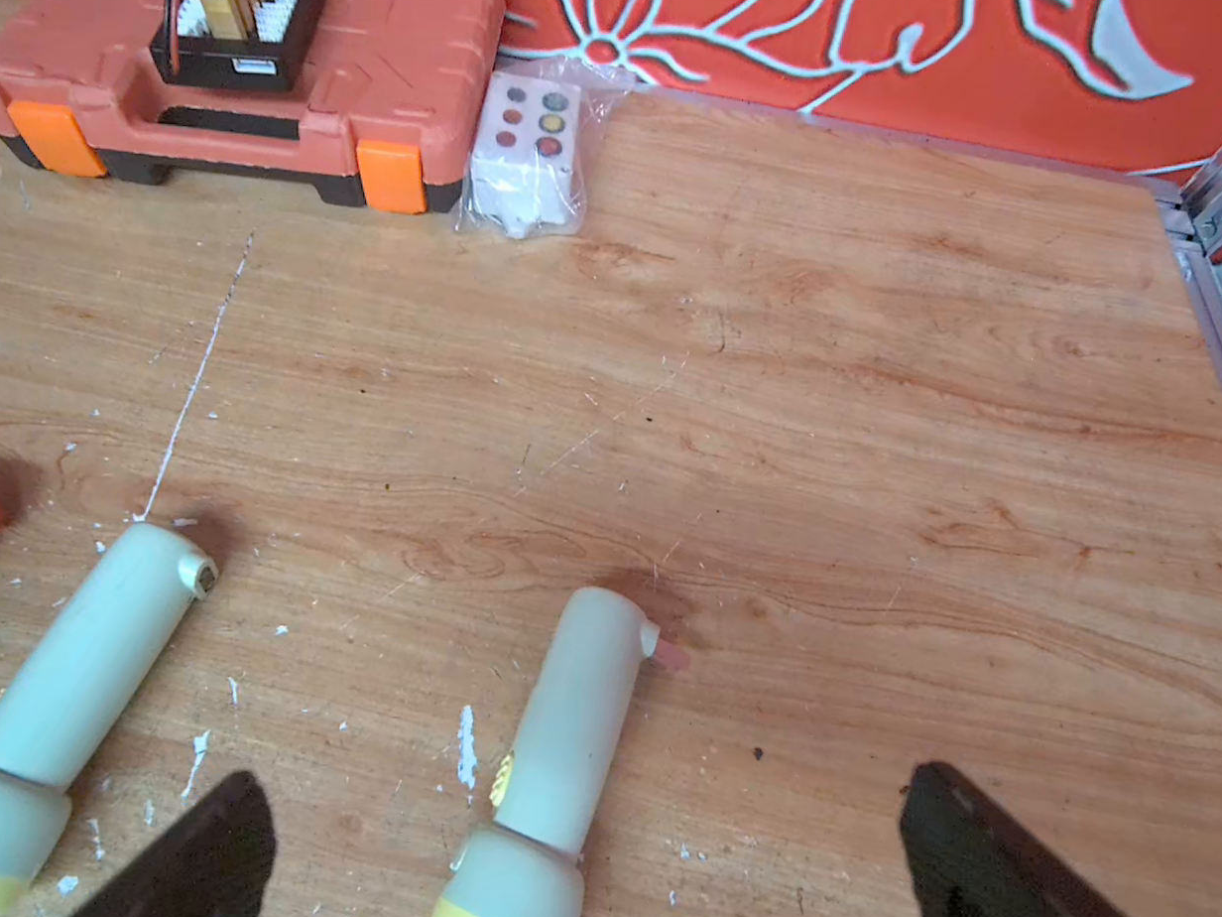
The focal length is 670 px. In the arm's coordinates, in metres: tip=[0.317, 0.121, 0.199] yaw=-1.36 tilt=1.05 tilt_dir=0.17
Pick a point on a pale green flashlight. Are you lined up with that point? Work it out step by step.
Pale green flashlight: at (573, 727)
Going straight down, the gripper lands at: (561, 855)
Error right in the image ≈ 0.004 m
Error up in the image ≈ 0.037 m
Image right, in the arm's axes = (cos(yaw), sin(yaw)) = (cos(-1.36), sin(-1.36)) = (0.209, -0.978)
Image up, in the arm's axes = (-sin(yaw), cos(yaw)) = (0.978, 0.209)
Move = error right × image right + error up × image up = 0.004 × (0.209, -0.978) + 0.037 × (0.978, 0.209) = (0.037, 0.004) m
Goal = tip + move = (0.317, 0.121) + (0.037, 0.004) = (0.354, 0.125) m
Distance to move = √(0.037² + 0.004²) = 0.037 m
Lined up (within 0.02 m)? 0.037 ≥ 0.02, so no
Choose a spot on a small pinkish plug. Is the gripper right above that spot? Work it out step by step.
Small pinkish plug: at (672, 658)
Going straight down, the gripper lands at: (561, 855)
Error right in the image ≈ 0.045 m
Error up in the image ≈ 0.066 m
Image right, in the arm's axes = (cos(yaw), sin(yaw)) = (cos(-1.36), sin(-1.36)) = (0.209, -0.978)
Image up, in the arm's axes = (-sin(yaw), cos(yaw)) = (0.978, 0.209)
Move = error right × image right + error up × image up = 0.045 × (0.209, -0.978) + 0.066 × (0.978, 0.209) = (0.074, -0.030) m
Goal = tip + move = (0.317, 0.121) + (0.074, -0.030) = (0.391, 0.091) m
Distance to move = √(0.074² + (-0.030)²) = 0.080 m
Lined up (within 0.02 m)? 0.080 ≥ 0.02, so no
